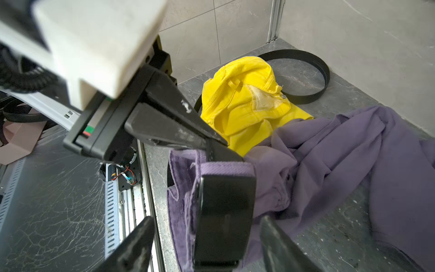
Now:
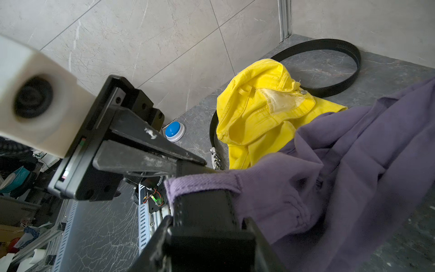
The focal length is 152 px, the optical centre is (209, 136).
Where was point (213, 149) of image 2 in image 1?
hidden
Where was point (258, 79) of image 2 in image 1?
[247, 75]
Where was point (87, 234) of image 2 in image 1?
[36, 208]
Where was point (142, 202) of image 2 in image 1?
[110, 179]
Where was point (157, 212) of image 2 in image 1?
[128, 190]
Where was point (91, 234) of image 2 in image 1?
[41, 209]
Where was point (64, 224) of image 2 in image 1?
[1, 196]
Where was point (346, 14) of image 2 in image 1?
[326, 34]
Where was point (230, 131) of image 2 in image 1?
[215, 120]
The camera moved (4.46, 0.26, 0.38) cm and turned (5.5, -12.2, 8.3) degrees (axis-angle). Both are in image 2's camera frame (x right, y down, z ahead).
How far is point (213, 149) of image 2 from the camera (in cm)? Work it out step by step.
In image 1: hidden, so can't triangulate
Estimated depth ≈ 48.2 cm
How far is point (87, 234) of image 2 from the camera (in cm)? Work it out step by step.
In image 1: (36, 208)
Lens distortion: small, but non-square pixels can throw off triangulation
Estimated depth ≈ 54.6 cm
